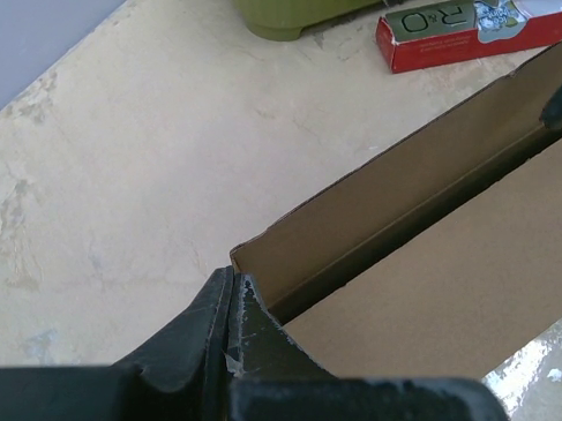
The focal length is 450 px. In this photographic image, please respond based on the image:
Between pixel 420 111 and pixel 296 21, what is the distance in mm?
162

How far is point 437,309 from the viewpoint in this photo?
18.5 cm

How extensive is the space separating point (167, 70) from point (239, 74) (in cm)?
8.4

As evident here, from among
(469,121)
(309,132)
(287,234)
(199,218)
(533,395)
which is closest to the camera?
(287,234)

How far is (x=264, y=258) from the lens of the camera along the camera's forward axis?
6.22 inches

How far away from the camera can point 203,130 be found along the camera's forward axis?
46.3 cm

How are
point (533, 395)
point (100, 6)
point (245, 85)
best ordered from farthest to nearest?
point (100, 6)
point (245, 85)
point (533, 395)

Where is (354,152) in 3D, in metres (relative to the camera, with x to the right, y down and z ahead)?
(0.071, -0.056, 0.440)

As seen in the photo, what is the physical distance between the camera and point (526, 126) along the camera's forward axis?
8.27 inches

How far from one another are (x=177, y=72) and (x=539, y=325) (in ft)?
1.44

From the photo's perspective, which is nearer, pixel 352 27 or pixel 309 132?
pixel 309 132

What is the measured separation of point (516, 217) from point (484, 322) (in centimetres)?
4.9

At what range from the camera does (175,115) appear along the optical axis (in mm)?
475

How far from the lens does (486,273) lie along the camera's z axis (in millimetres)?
190

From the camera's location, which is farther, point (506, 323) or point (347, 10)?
point (347, 10)

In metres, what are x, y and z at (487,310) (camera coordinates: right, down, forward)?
(0.083, 0.041, 0.185)

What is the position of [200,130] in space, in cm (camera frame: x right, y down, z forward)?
(-8.4, -8.3, 46.4)

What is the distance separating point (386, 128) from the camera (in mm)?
451

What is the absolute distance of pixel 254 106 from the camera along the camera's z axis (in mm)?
473

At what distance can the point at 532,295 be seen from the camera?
0.615 feet

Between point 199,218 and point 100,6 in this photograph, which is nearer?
point 199,218

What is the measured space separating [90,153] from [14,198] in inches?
3.46

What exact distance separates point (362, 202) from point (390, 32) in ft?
1.11
